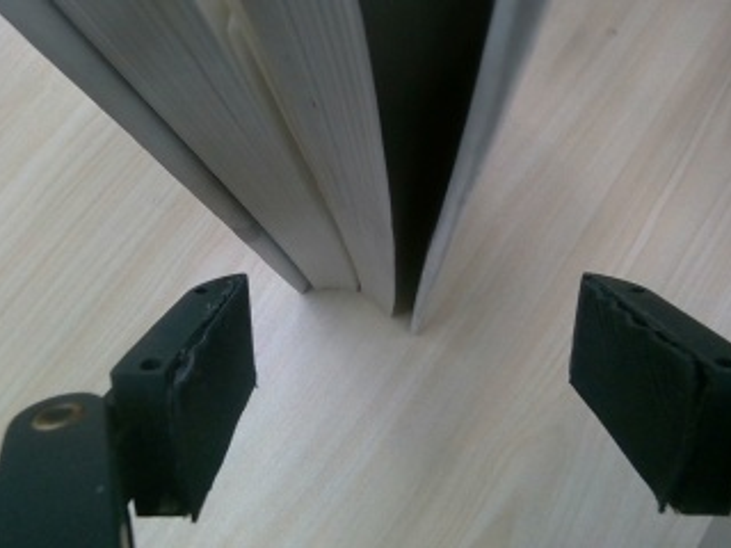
The camera's distance to the spot at (3, 256) comes out to 10.3 in.
In this image, the depth of the spot at (638, 494) is roughly 8.4 in.
The z-distance from the camera to the spot at (535, 325) is 9.2 in.
As the crow flies, the spot at (3, 256) to the spot at (535, 325) is 10.9 in.
The spot at (405, 366) sits 9.2 in from the camera.
With the spot at (718, 496) set to zero depth, the spot at (382, 368) sits at 6.9 in.
The spot at (362, 384) lies at roughly 9.2 in from the camera.
Between the spot at (405, 366) and the spot at (362, 384), the distance is 0.9 in.
